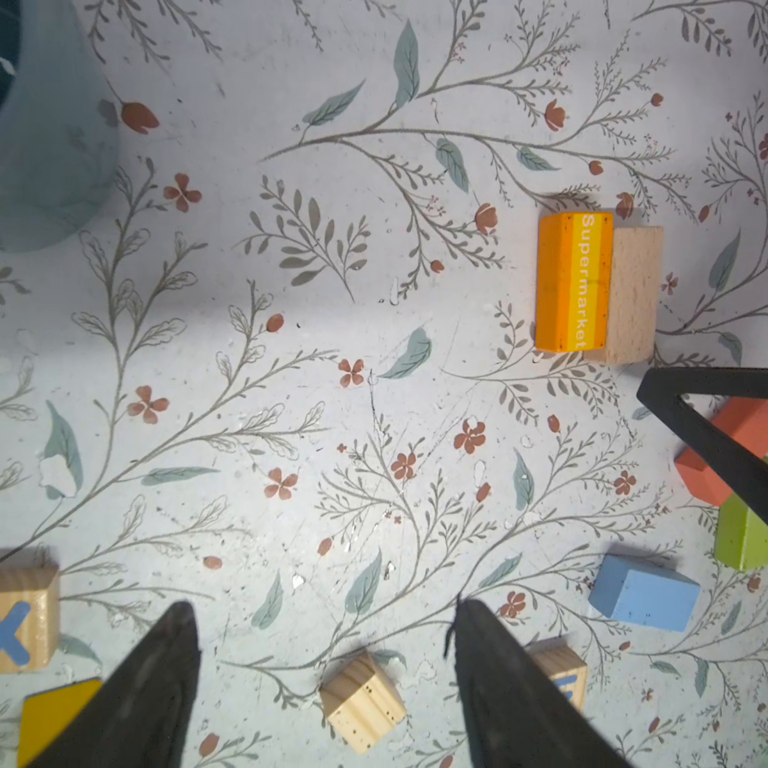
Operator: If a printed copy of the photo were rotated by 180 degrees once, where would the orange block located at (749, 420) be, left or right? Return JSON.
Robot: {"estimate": "left"}
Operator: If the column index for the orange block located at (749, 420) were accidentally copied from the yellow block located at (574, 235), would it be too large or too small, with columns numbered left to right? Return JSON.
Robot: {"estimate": "too small"}
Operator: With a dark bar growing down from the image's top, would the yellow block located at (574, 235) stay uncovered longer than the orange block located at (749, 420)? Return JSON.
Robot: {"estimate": "no"}
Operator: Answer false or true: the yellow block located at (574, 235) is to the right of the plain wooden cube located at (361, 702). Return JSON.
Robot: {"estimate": "true"}
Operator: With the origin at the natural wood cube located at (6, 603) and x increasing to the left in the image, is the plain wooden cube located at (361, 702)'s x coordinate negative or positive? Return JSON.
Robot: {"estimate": "negative"}
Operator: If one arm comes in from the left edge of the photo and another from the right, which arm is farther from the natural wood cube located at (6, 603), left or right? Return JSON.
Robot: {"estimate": "right"}
